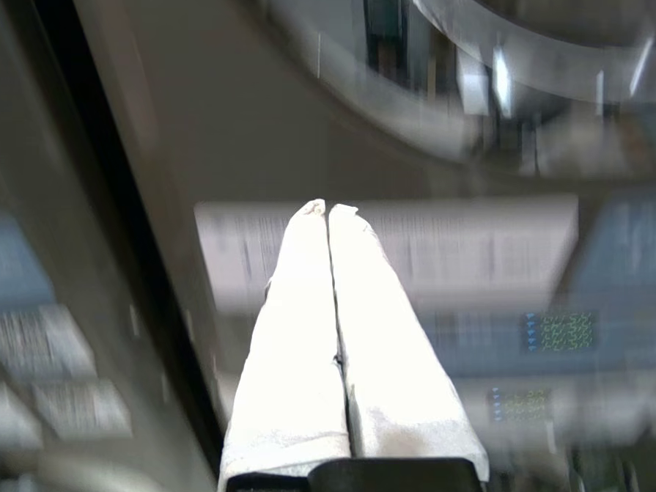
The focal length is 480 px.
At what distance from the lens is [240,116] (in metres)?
0.296

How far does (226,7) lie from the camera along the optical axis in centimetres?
26.0

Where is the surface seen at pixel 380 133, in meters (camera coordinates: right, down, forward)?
(0.032, -0.070, 0.308)

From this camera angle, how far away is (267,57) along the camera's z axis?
0.910ft

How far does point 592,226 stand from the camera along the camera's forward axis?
35.6 centimetres

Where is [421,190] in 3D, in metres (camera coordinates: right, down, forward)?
(0.062, -0.037, 0.331)

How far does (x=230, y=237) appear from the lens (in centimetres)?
34.6

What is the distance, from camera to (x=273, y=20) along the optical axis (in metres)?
0.267

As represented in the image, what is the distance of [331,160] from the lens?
0.315 m

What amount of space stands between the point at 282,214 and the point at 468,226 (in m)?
0.130

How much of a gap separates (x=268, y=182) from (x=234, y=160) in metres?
0.027

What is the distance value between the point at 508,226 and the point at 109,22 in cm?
28.4

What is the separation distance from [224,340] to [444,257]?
193 mm

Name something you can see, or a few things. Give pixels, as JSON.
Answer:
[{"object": "label strip", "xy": [472, 248]}]

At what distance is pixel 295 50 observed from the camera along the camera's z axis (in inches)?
10.90
